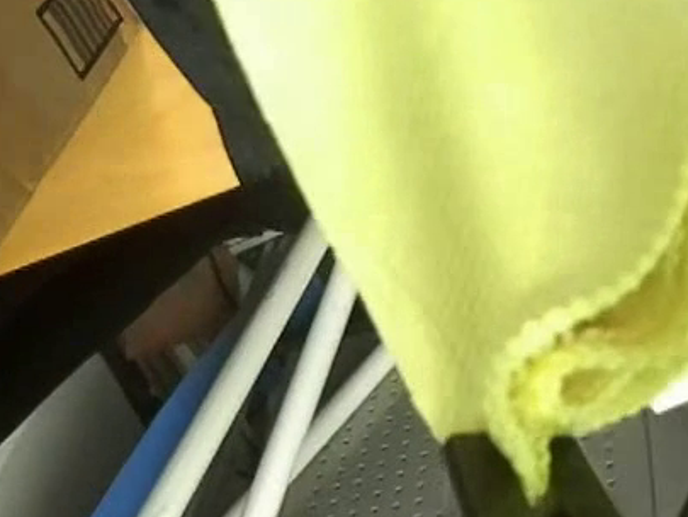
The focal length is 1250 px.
So how far away from us is the point at (31, 460) in this picture?
Options: 155.9 centimeters | 340.6 centimeters
Answer: 155.9 centimeters
In this picture, how far from the camera is the point at (670, 490)?
Options: 122.0 centimeters | 181.9 centimeters
Answer: 122.0 centimeters
Range to the point at (43, 50)?
Options: 18.4 centimeters | 32.7 centimeters | 58.0 centimeters
Answer: 58.0 centimeters
depth of the point at (170, 499)
Options: 103.5 centimeters | 239.8 centimeters | 157.5 centimeters
Answer: 103.5 centimeters
